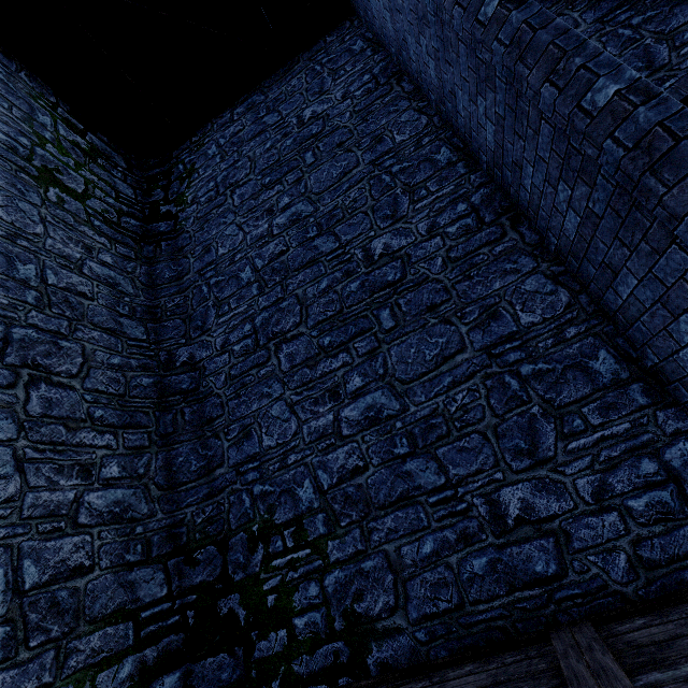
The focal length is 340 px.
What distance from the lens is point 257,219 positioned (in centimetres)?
600

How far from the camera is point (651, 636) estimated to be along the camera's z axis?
7.72ft

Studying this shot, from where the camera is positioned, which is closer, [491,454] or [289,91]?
[491,454]

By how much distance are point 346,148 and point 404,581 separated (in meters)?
6.09

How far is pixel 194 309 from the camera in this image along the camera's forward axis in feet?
19.3

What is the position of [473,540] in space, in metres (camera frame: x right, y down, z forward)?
(1.25, 1.90, 3.33)

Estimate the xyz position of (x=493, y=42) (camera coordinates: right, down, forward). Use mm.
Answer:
(1323, -2661, 3035)

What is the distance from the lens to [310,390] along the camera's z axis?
14.8 ft

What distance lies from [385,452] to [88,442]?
3.47 metres

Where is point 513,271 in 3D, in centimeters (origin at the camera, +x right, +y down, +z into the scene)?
(198, -85, 402)

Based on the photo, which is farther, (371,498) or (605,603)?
(371,498)

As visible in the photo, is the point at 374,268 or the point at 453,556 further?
the point at 374,268

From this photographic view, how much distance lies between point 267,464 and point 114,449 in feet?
6.20

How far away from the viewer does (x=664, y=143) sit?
6.93 ft

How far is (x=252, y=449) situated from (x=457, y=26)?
5.28 metres

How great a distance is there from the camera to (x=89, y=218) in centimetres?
577

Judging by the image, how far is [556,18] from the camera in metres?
2.67

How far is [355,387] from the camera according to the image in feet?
14.1

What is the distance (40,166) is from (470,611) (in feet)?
26.7

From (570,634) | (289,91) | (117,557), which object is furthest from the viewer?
(289,91)

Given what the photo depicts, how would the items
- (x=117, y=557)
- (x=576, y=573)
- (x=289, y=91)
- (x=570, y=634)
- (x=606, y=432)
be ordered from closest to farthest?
1. (x=570, y=634)
2. (x=576, y=573)
3. (x=606, y=432)
4. (x=117, y=557)
5. (x=289, y=91)

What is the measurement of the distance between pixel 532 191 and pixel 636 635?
389cm

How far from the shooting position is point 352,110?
599 cm
